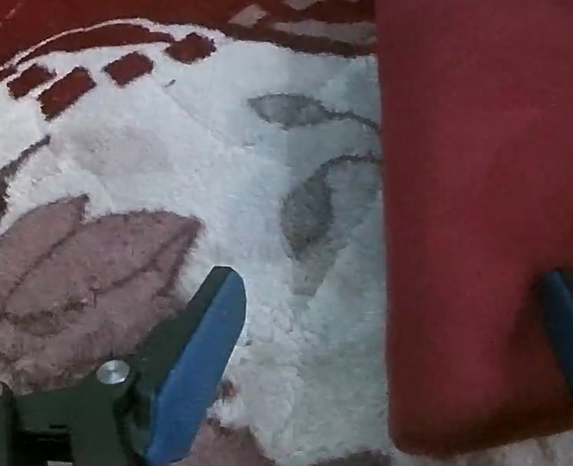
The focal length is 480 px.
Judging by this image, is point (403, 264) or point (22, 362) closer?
point (403, 264)

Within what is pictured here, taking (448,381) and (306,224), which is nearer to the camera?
(448,381)

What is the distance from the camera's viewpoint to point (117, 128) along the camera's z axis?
0.185 metres

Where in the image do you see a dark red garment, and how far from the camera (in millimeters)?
(526,122), 112 millimeters

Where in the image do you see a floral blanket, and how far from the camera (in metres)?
[106, 169], 0.175 metres

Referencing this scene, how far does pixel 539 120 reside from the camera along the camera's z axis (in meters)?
0.111

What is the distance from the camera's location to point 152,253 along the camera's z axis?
6.06 inches

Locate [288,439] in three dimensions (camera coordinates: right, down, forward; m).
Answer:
(-0.002, 0.057, 0.124)

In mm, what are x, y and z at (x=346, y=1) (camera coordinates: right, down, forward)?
(27, -116, 220)

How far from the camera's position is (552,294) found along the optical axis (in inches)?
3.62

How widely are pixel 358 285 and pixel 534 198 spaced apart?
2.34 inches

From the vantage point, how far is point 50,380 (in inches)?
5.34

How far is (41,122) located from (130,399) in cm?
16.0

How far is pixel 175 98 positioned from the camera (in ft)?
0.632

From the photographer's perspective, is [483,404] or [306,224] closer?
[483,404]

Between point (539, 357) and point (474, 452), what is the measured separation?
1.63 inches

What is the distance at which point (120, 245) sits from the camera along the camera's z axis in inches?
6.16

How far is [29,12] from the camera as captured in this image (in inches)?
9.95

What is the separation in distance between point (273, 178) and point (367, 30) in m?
0.094
